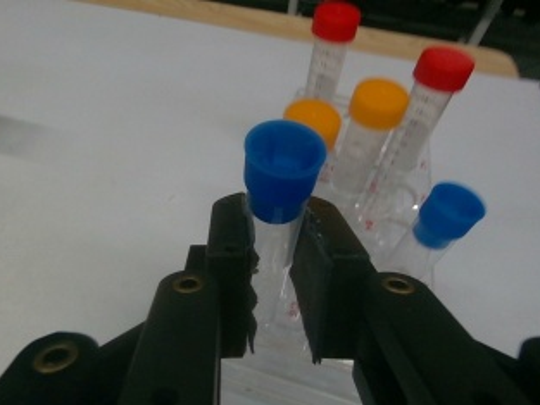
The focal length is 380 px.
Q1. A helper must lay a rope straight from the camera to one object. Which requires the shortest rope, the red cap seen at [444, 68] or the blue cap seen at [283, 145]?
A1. the blue cap

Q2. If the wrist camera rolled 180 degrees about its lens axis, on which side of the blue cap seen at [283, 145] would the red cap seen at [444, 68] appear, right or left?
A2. left

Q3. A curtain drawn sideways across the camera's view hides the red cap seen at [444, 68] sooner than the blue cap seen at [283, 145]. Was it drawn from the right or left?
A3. right

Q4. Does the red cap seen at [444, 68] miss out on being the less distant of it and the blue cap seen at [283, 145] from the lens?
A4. yes

